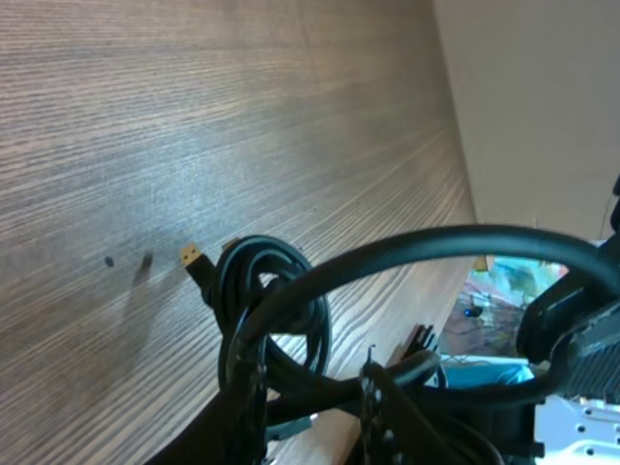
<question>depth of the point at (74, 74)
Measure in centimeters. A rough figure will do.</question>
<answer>The depth is 24 centimeters.</answer>
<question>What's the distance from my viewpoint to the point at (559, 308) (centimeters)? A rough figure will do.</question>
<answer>It's 9 centimeters away.</answer>
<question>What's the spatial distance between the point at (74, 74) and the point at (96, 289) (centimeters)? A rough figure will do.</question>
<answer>It comes to 12 centimeters.</answer>
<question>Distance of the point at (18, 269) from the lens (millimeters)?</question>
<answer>207 millimeters from the camera.</answer>
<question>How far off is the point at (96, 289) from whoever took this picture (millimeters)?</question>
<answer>236 millimeters or so.</answer>
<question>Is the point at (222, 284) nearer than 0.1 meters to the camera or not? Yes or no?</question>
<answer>no</answer>
